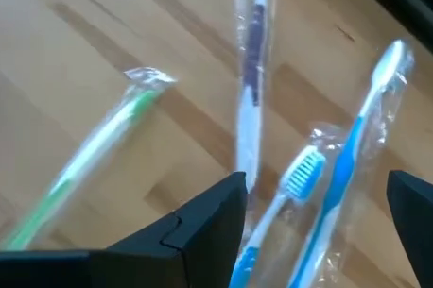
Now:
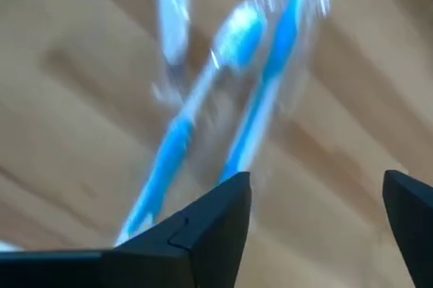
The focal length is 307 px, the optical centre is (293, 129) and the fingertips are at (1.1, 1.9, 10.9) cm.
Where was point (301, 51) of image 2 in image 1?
[358, 177]
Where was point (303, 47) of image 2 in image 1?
[361, 174]
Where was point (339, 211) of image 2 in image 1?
out of view
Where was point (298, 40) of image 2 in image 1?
[355, 168]
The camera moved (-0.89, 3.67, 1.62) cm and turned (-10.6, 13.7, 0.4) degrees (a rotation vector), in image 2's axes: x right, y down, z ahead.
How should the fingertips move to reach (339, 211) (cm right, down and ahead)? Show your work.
In image 1: out of view, so can't triangulate
Estimated depth ≈ 17.9 cm
Right of the camera = (x - centre x) * depth / focal length = (339 - 293) * 17.9 / 307 = 2.7 cm
Down from the camera = (y - centre y) * depth / focal length = (211 - 129) * 17.9 / 307 = 4.8 cm
Offset = (right, down, depth) - fingertips = (2.7, 4.8, 17.9) - (1.1, 1.9, 10.9) = (1.6, 2.9, 7.0) cm
Between the fingers? no
